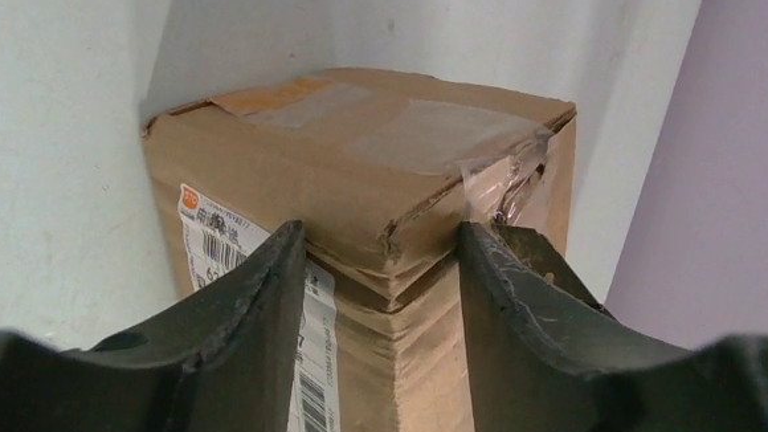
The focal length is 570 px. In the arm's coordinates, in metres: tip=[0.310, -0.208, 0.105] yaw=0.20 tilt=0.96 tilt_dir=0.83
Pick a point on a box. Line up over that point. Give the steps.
Box: at (382, 155)
Going straight down, the gripper lands at: (382, 234)
Gap right in the image ~ 0.007 m
Gap up in the image ~ 0.019 m
Image right, in the arm's axes = (cos(yaw), sin(yaw)) = (cos(0.20), sin(0.20)) = (0.980, 0.199)
Image up, in the arm's axes = (-sin(yaw), cos(yaw)) = (-0.199, 0.980)
Move = gap right * image right + gap up * image up = 0.007 * (0.980, 0.199) + 0.019 * (-0.199, 0.980) = (0.003, 0.020) m
Goal = tip + move = (0.310, -0.208) + (0.003, 0.020) = (0.313, -0.188) m
Length of the move = sqrt(0.003**2 + 0.020**2) = 0.02022 m
Lined up to begin with (within 0.02 m)? 0.02022 >= 0.02, so no
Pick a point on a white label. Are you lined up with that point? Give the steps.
White label: at (221, 237)
Going straight down, the gripper lands at: (382, 234)
Gap right in the image ~ -0.014 m
Gap up in the image ~ -0.014 m
Image right, in the arm's axes = (cos(yaw), sin(yaw)) = (cos(0.20), sin(0.20)) = (0.980, 0.199)
Image up, in the arm's axes = (-sin(yaw), cos(yaw)) = (-0.199, 0.980)
Move = gap right * image right + gap up * image up = -0.014 * (0.980, 0.199) + (-0.014) * (-0.199, 0.980) = (-0.011, -0.017) m
Goal = tip + move = (0.310, -0.208) + (-0.011, -0.017) = (0.299, -0.225) m
Length of the move = sqrt((-0.011)**2 + (-0.017)**2) = 0.02025 m
Lined up (within 0.02 m)? 0.02025 >= 0.02, so no
